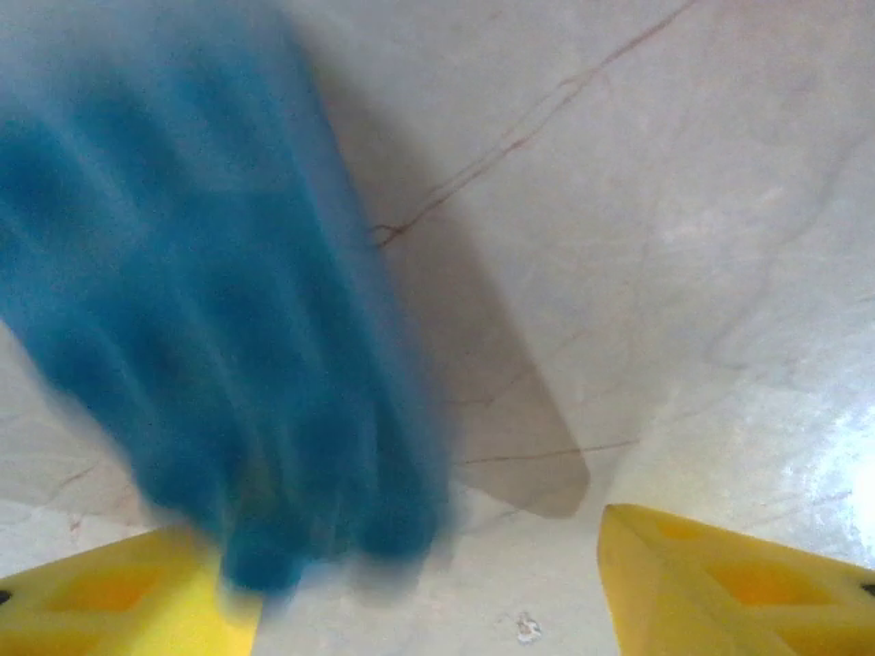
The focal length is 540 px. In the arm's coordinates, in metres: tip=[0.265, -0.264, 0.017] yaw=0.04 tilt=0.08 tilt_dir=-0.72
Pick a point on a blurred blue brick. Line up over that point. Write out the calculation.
Blurred blue brick: pixel (205, 315)
Where the gripper would land: (434, 532)
Gap right in the image ≈ -0.029 m
Gap up in the image ≈ 0.044 m
Image right, in the arm's axes = (cos(yaw), sin(yaw)) = (cos(0.04), sin(0.04)) = (0.999, 0.040)
Image up, in the arm's axes = (-sin(yaw), cos(yaw)) = (-0.040, 0.999)
Move = gap right × image right + gap up × image up = -0.029 × (0.999, 0.040) + 0.044 × (-0.040, 0.999) = (-0.031, 0.043) m
Goal = tip + move = (0.265, -0.264) + (-0.031, 0.043) = (0.234, -0.221) m
Length of the move = √((-0.031)² + 0.043²) = 0.053 m
Lined up already (within 0.02 m)? 0.053 ≥ 0.02, so no
